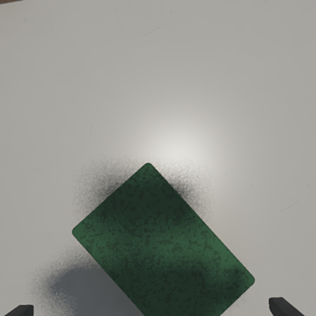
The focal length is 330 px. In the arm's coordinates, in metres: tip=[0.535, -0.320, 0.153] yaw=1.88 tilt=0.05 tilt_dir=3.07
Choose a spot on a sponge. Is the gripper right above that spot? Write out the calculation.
Sponge: at (162, 250)
Going straight down, the gripper lands at: (155, 264)
Offset right in the image ≈ 0.005 m
Offset up in the image ≈ 0.009 m
Image right, in the arm's axes = (cos(yaw), sin(yaw)) = (cos(1.88), sin(1.88)) = (-0.304, 0.953)
Image up, in the arm's axes = (-sin(yaw), cos(yaw)) = (-0.953, -0.304)
Move = offset right × image right + offset up × image up = 0.005 × (-0.304, 0.953) + 0.009 × (-0.953, -0.304) = (-0.010, 0.002) m
New position = tip + move = (0.535, -0.320) + (-0.010, 0.002) = (0.525, -0.318) m
Distance to move = √((-0.010)² + 0.002²) = 0.010 m
Lined up (within 0.02 m)? 0.010 < 0.02, so yes
